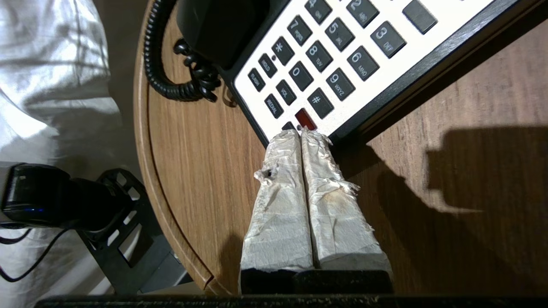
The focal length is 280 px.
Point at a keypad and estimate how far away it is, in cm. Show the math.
Location: (320, 58)
Edges: (311, 45), (326, 66)
Apparent span = sqrt((326 - 311)**2 + (66 - 45)**2) = 26 px
True span ~ 1.4 cm
Distance from the camera = focal length * true span / apparent span = 280 * 1.4 / 26 = 15.1 cm
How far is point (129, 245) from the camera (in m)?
0.51
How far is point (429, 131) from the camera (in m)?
0.16
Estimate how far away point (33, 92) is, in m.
0.43
